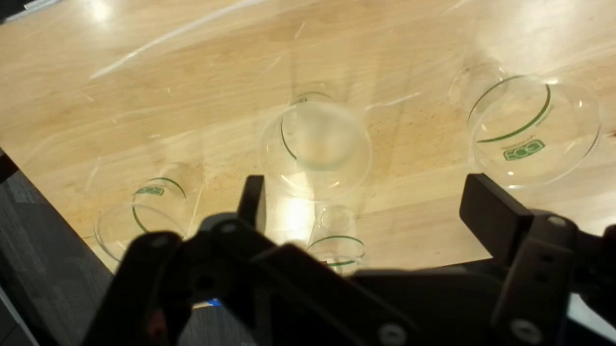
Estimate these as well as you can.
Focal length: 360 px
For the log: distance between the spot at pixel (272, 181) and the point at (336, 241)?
Somewhere around 10.7 cm.

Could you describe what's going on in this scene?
Several clear cups with printed markings are spread out on a light wooden surface, seen from above. Dark gripper parts reach in from the bottom of the view, and bright reflections shine off the wood.

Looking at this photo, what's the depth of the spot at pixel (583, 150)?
The spot at pixel (583, 150) sits about 39.1 cm away.

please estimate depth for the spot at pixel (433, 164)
That's 41.6 cm.

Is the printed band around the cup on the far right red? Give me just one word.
Green

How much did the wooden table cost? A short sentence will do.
I can't tell the table's price from a photo.

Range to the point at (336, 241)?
It's roughly 42.3 cm from the lens.

